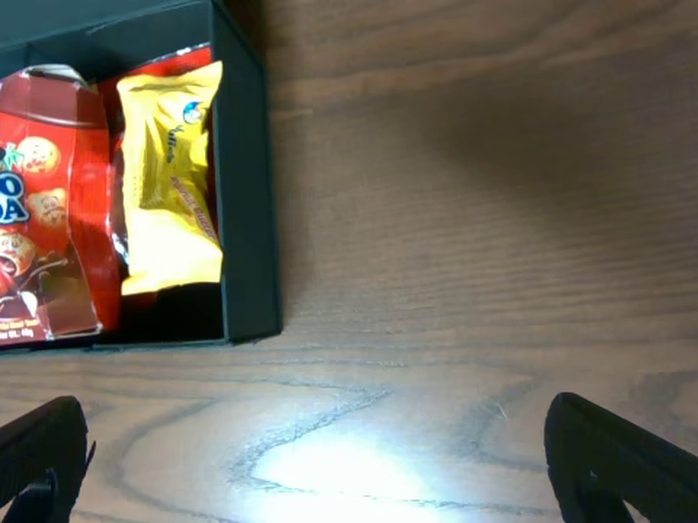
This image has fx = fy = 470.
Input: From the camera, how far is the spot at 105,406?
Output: 31.3 cm
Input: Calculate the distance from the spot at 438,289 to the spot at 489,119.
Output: 10.5 cm
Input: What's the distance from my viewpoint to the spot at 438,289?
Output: 28.3 cm
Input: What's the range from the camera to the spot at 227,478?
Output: 29.5 cm
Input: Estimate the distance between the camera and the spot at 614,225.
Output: 27.0 cm
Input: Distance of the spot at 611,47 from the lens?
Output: 27.7 cm
